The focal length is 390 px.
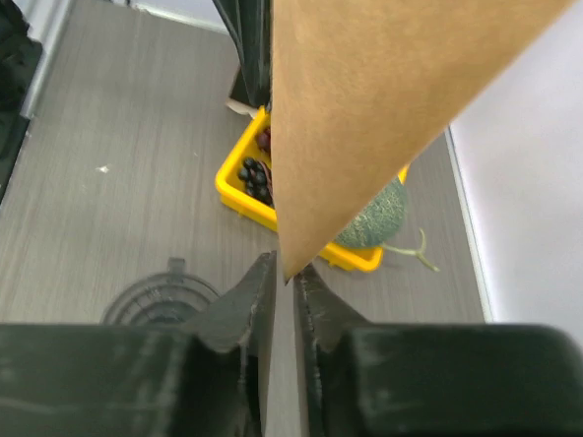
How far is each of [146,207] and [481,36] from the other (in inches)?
19.95

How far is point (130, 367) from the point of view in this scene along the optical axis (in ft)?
0.106

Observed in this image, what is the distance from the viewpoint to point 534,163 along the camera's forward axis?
613 mm

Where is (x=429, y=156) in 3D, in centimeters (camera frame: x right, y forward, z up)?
(26.5, 73.7, 12.0)

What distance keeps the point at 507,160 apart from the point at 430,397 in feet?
2.410

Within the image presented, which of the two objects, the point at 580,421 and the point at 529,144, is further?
the point at 529,144

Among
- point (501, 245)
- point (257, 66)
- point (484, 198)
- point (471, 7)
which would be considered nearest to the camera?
point (471, 7)

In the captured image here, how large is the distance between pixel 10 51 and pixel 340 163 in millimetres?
512

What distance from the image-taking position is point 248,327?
7.9cm

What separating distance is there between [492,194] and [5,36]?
74.1 cm

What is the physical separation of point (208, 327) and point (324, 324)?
0.079ft

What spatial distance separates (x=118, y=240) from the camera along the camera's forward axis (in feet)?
1.590

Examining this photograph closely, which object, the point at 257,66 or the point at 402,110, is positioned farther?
the point at 257,66

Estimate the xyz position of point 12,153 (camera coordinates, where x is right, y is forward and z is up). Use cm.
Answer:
(-35.5, 48.4, 8.3)

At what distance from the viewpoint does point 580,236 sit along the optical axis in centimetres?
53.0

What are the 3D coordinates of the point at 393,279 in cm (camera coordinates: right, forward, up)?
(15.7, 59.5, -9.3)

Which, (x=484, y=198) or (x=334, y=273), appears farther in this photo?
(x=484, y=198)

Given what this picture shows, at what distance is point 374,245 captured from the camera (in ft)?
1.612

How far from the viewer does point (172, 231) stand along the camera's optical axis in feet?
1.680

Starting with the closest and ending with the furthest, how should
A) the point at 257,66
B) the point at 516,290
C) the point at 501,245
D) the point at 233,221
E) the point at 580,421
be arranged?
the point at 580,421 < the point at 257,66 < the point at 233,221 < the point at 516,290 < the point at 501,245

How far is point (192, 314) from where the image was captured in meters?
0.346

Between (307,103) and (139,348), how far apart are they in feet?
0.225

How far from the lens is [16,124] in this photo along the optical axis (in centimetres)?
49.8
